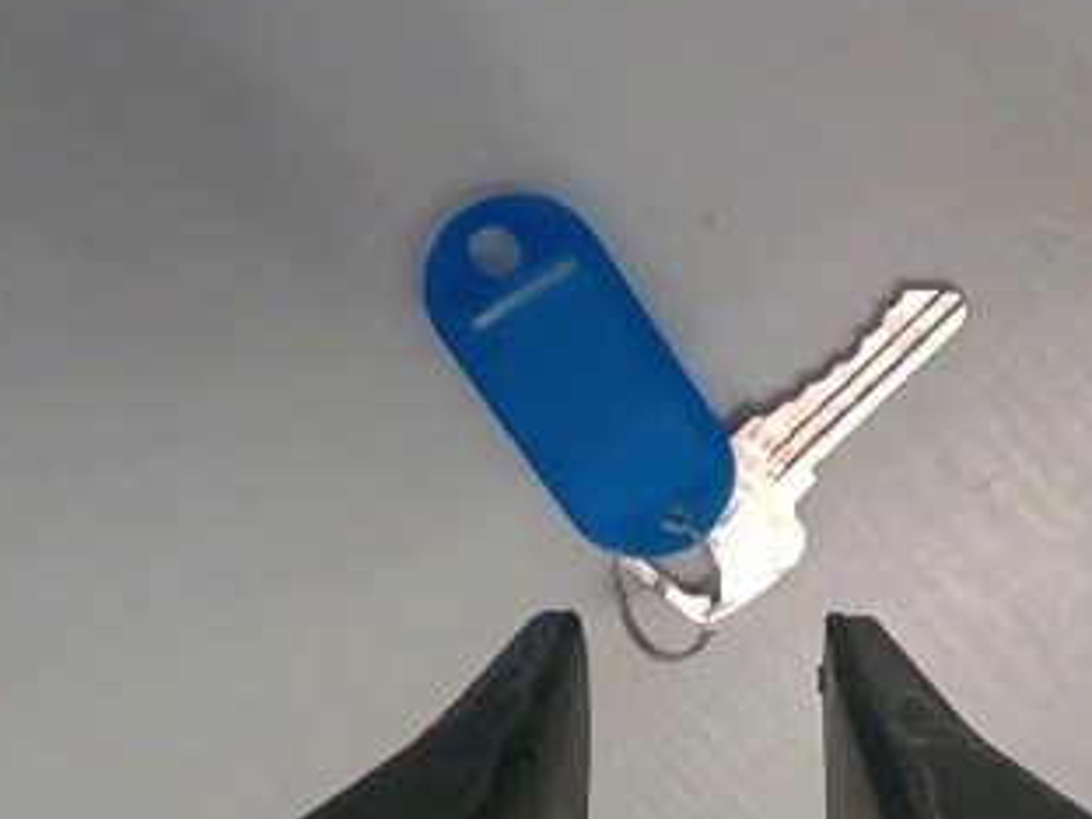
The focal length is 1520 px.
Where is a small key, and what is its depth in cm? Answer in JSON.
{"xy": [789, 432], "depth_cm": 18.9}
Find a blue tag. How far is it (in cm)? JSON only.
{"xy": [561, 351], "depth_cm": 18.2}
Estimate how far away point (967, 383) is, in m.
0.188
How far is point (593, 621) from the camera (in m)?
0.197
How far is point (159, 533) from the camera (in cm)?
19.0
